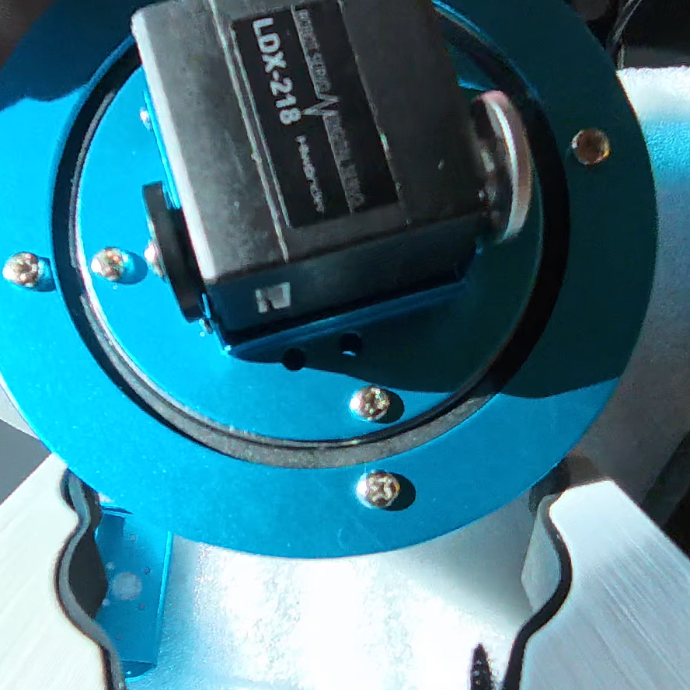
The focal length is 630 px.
(1) Could you estimate how far the point at (637, 210) is from the camera?
A. 6.5 centimetres B. 11.7 centimetres
Solution: B. 11.7 centimetres
(2) Checking: how far is the point at (682, 559) from my camera right now?
A. 8.9 centimetres B. 2.4 centimetres C. 4.6 centimetres
Solution: A. 8.9 centimetres
(3) The point at (412, 145) is how far from the camera?
A. 28.6 centimetres B. 16.1 centimetres C. 9.1 centimetres
Solution: C. 9.1 centimetres
(4) What's the 3D distance the point at (637, 210) to the point at (8, 290)?
A. 23.5 centimetres B. 4.9 centimetres C. 10.8 centimetres D. 51.3 centimetres
Solution: C. 10.8 centimetres
(5) From this vantage point, how far off is the point at (463, 224)?
A. 4.4 centimetres B. 9.0 centimetres C. 2.2 centimetres
Solution: B. 9.0 centimetres
(6) The point at (563, 151): more than 5.3 centimetres from the lens or not?
A. Yes B. No
Solution: A. Yes
(7) how about the point at (8, 290), is it farther than 21 centimetres from the camera
A. Yes B. No
Solution: B. No
(8) Looking at this photo, what's the depth of the point at (315, 116)?
A. 17.2 centimetres B. 4.8 centimetres C. 9.1 centimetres
Solution: C. 9.1 centimetres
